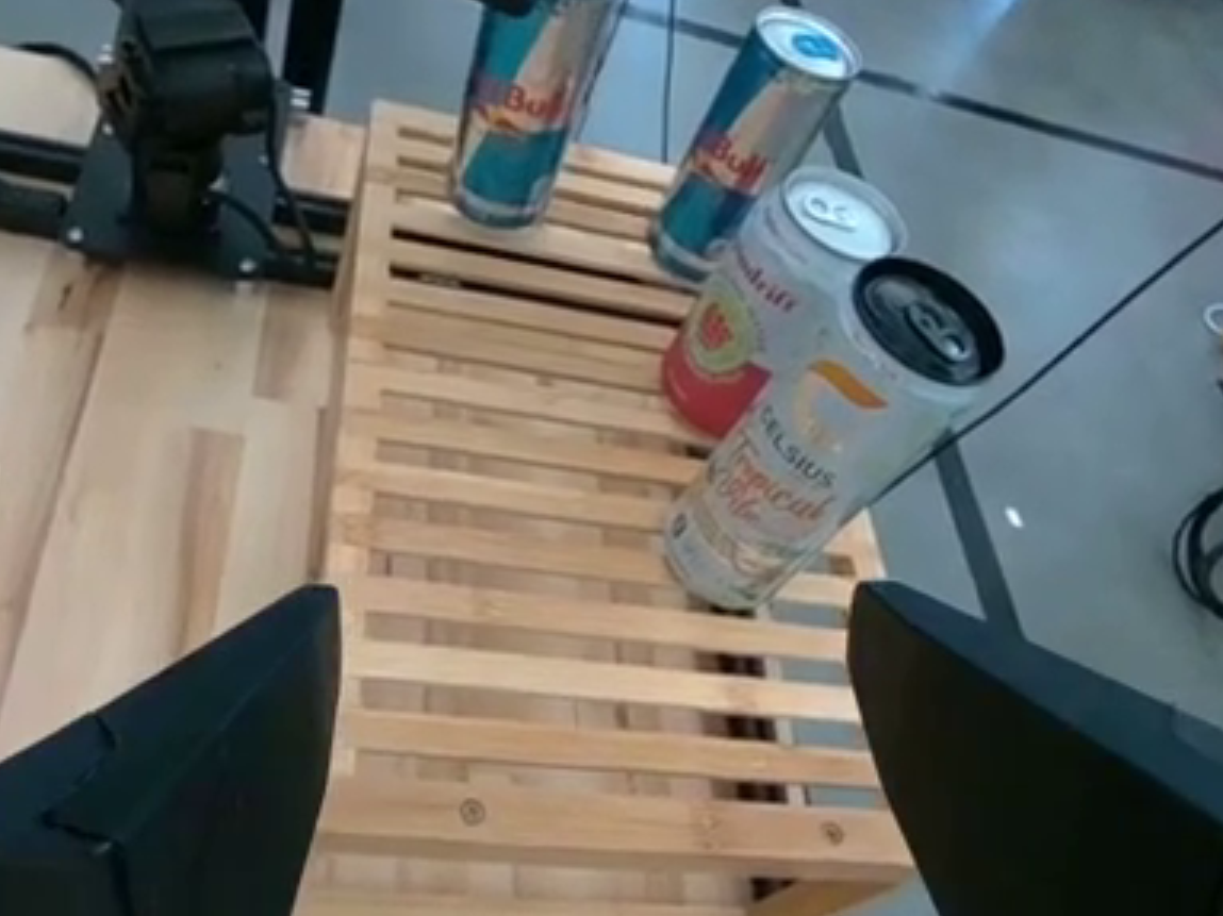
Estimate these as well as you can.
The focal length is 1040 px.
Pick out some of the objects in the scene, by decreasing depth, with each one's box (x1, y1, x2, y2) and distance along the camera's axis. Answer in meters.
blue red bull can: [651, 6, 859, 284], 0.464 m
white and red can: [661, 166, 907, 437], 0.429 m
white celsius can: [661, 259, 1003, 610], 0.326 m

